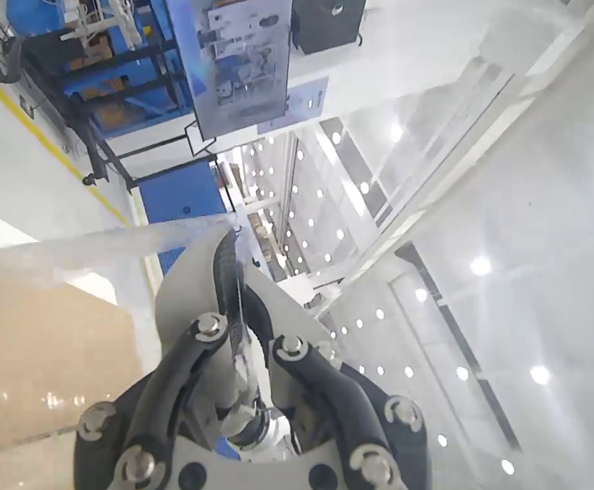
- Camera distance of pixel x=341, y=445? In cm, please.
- About 6.3 centimeters
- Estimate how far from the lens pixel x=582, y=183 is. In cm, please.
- About 382.6 centimeters
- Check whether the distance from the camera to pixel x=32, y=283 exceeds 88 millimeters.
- Yep
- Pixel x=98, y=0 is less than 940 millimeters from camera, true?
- Nope
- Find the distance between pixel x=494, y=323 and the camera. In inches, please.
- About 179.2 inches
